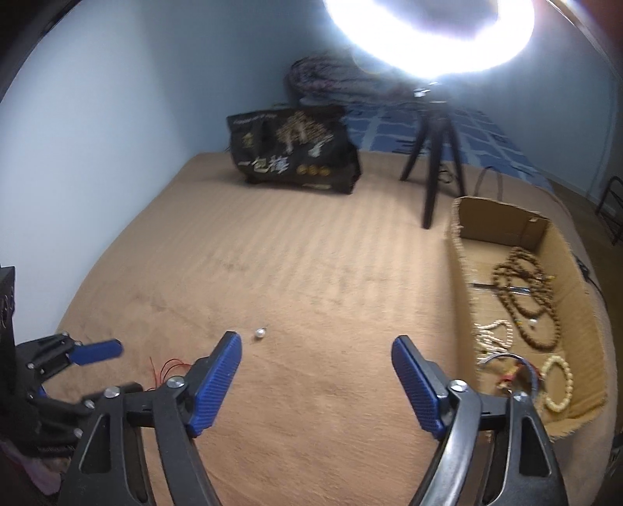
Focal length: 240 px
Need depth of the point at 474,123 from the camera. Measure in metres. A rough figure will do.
0.72
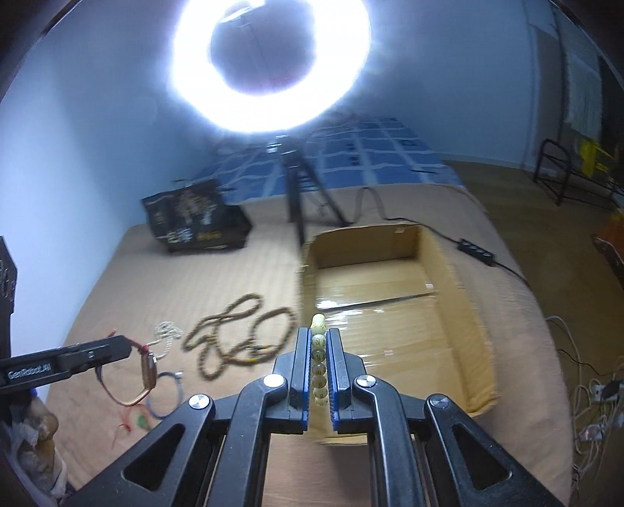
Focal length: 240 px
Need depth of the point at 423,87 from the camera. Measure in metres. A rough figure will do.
1.09
